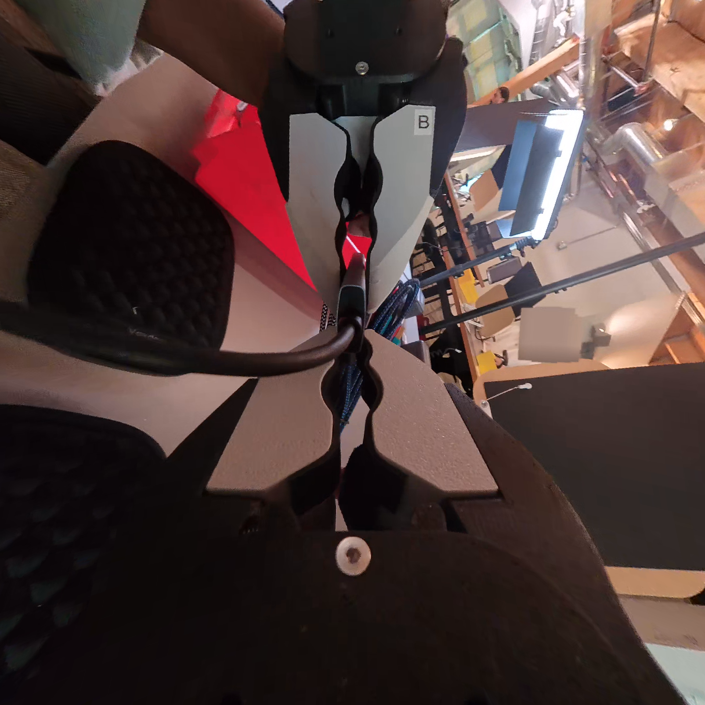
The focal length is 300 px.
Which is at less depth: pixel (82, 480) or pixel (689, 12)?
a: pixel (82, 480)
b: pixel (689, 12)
a
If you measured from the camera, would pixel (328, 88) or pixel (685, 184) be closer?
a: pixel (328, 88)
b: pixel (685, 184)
a
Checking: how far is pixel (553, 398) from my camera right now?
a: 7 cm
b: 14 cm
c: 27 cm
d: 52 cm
d
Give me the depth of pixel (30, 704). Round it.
4 cm
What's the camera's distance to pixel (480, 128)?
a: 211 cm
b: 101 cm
b
